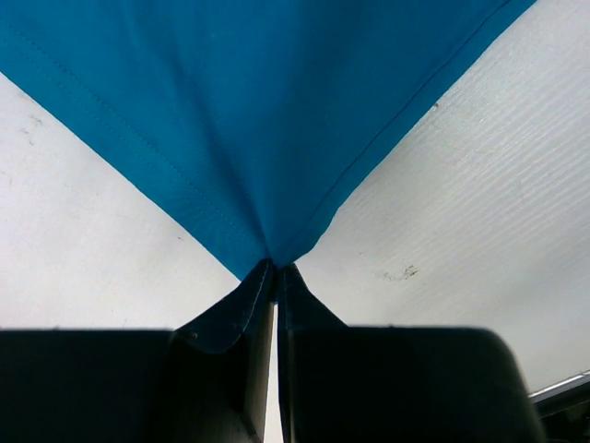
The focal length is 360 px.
distance camera to the surface at (260, 184) (cm): 14
nearer the camera, the surface at (235, 308) or the surface at (179, 132): surface at (235, 308)
camera depth of the surface at (147, 289) (cm): 21
nearer the camera, the surface at (175, 132) or the surface at (235, 255): surface at (175, 132)
the surface at (260, 184) ↔ the surface at (221, 48) distance (cm): 5
range the surface at (235, 255) to the surface at (179, 132) (cm): 6
